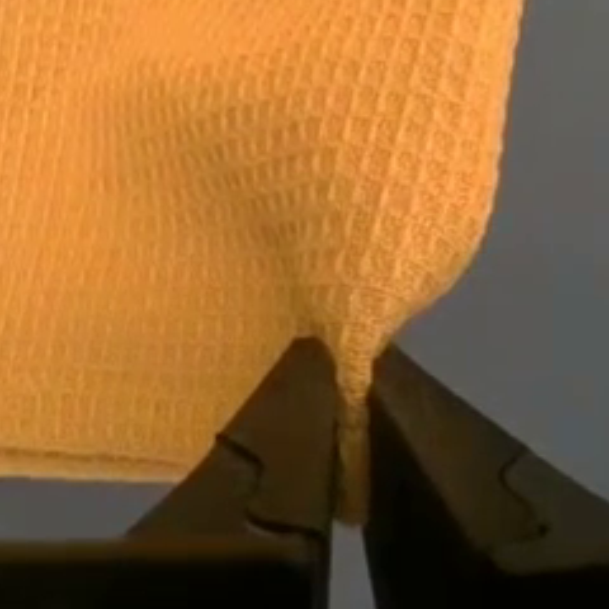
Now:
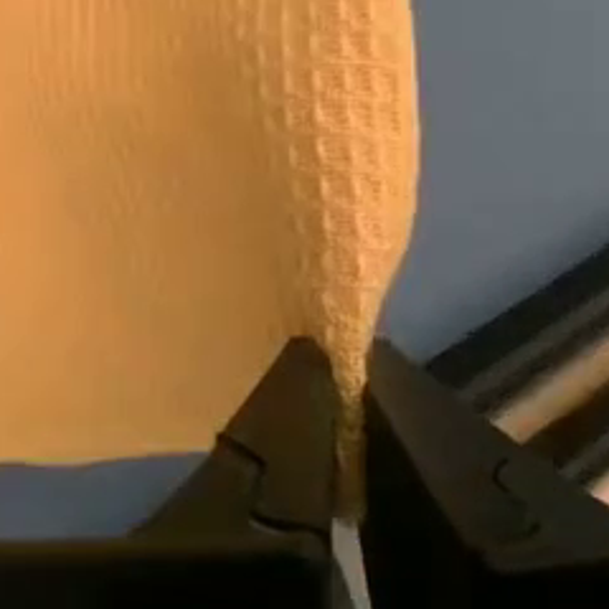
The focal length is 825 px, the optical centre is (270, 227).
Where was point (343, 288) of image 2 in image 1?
moved
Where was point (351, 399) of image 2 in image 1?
on the gripper
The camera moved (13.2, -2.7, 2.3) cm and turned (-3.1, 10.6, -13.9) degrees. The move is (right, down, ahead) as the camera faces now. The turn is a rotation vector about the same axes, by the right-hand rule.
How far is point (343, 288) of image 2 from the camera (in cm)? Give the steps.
Match in image 1: it moved, so can't triangulate
Estimated depth ~ 10.8 cm
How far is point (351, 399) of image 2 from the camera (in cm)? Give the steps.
Match in image 1: it moves with the camera, so can't triangulate
Estimated depth ~ 8.9 cm
